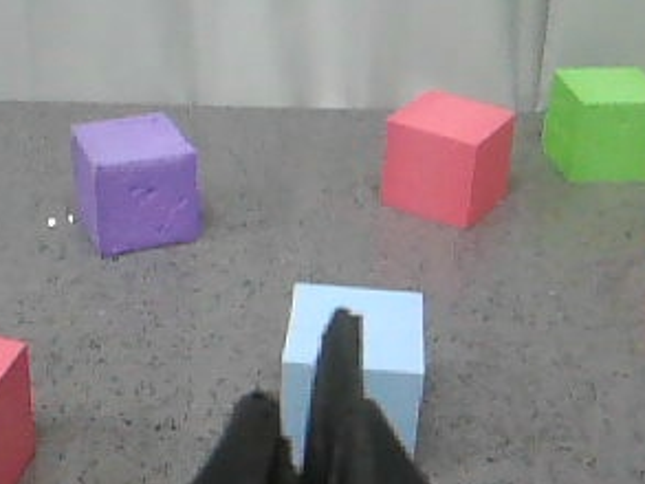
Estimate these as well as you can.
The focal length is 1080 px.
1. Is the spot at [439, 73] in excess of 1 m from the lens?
no
